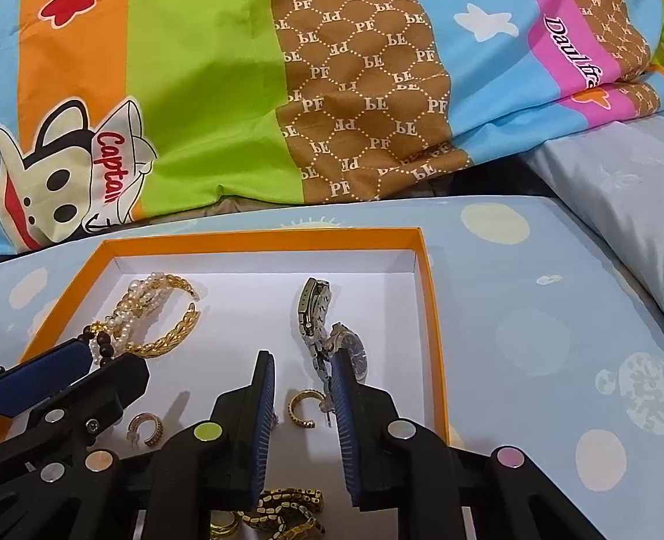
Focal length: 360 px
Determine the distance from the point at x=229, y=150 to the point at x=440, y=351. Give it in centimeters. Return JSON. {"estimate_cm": 23.9}
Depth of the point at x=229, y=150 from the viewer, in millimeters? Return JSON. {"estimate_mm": 283}
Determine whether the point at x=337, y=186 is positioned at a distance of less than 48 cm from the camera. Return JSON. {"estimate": true}
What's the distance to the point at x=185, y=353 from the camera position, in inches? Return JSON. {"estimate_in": 6.9}
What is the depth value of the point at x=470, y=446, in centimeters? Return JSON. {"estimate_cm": 12.7}
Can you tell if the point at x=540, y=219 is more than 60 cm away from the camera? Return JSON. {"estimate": false}
